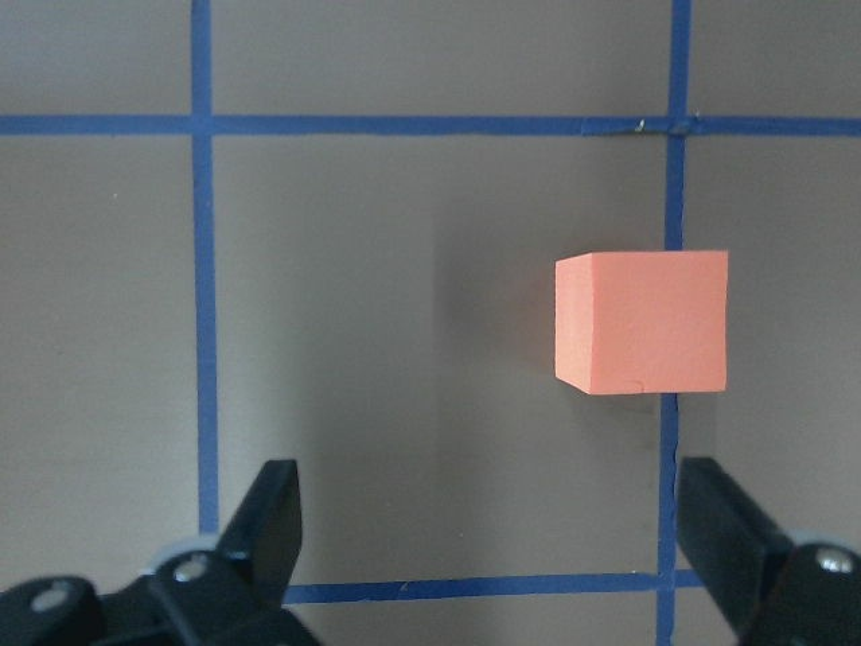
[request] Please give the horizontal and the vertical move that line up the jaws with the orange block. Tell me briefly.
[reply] 7.1 centimeters right and 1.8 centimeters up, then it's aligned.
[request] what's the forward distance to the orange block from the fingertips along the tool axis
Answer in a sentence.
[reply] That'd be 11.7 centimeters.
